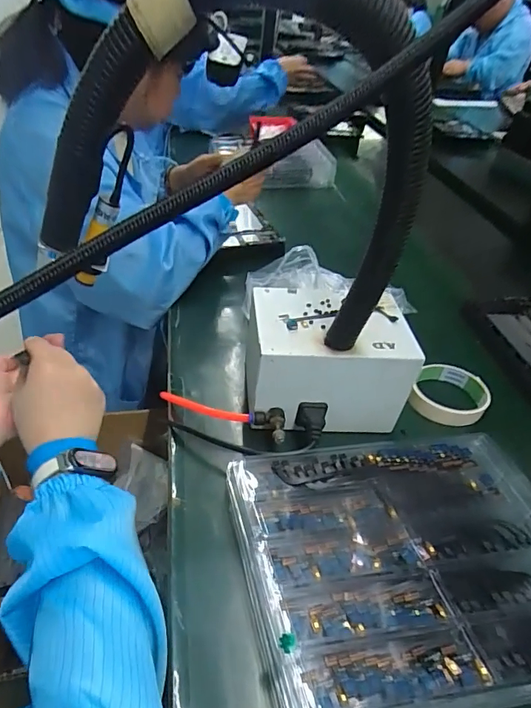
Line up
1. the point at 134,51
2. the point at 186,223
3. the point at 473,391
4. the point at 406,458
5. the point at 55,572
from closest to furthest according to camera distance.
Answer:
the point at 55,572
the point at 134,51
the point at 406,458
the point at 473,391
the point at 186,223

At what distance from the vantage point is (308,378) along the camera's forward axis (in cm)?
44.1

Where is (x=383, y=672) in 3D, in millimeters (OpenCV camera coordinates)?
(80, 219, 273)

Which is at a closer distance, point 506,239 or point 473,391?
point 473,391

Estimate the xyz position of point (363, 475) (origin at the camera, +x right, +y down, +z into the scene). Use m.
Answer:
(0.090, 0.120, 0.408)

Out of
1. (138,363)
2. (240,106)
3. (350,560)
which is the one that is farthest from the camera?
(240,106)

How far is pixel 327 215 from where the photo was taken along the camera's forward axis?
1132mm

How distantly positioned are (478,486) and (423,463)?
5.1cm

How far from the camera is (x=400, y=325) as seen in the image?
48.2 cm

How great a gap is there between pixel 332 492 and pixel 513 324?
440mm

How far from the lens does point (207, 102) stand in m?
1.318

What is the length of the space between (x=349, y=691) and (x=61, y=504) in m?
0.232

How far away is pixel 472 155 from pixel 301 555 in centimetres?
148.4

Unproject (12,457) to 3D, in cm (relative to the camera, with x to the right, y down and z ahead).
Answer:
(-45.4, 19.0, 70.9)

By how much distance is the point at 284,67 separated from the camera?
4.855 ft

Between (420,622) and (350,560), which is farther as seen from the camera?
(350,560)

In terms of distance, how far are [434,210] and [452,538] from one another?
1.027m

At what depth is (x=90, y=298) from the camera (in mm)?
689

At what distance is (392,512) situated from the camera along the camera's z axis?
38.1 centimetres

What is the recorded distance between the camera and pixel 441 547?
358 millimetres

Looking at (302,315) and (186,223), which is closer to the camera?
(302,315)

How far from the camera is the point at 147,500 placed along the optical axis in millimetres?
691

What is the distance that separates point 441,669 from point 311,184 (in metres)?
1.049
